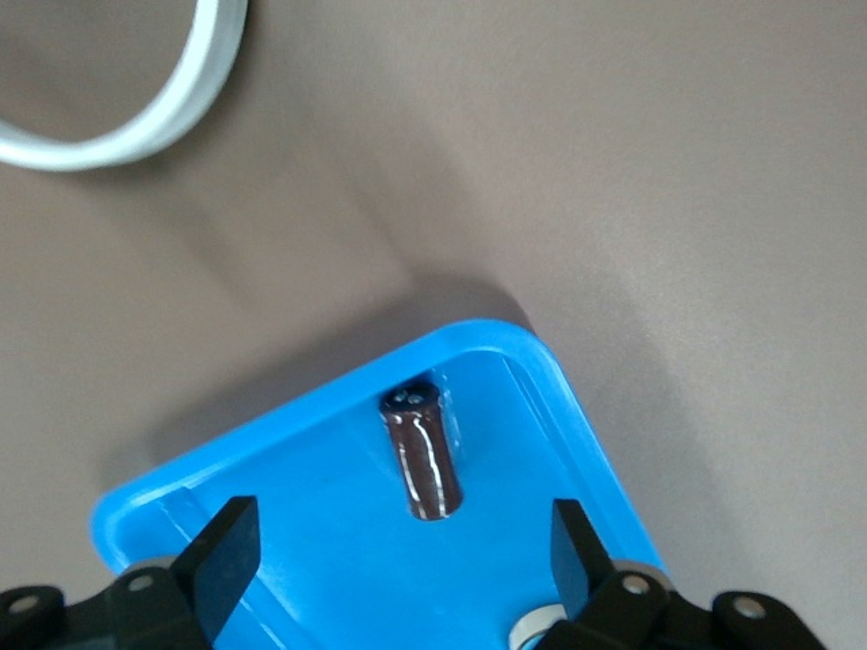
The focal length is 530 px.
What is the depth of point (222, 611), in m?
0.127
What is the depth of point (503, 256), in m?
0.237
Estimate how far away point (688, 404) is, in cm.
25.7
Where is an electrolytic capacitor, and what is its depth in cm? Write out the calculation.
Position in the image: (420, 454)
Opposite edges: (398, 458), (447, 443)
Size in the image = √((447 − 398)² + (458 − 443)²) = 51 px
True size ≈ 2.4 cm
Distance from the camera = focal length × true size ÷ size in the image = 530 × 2.4 ÷ 51 = 24.9 cm
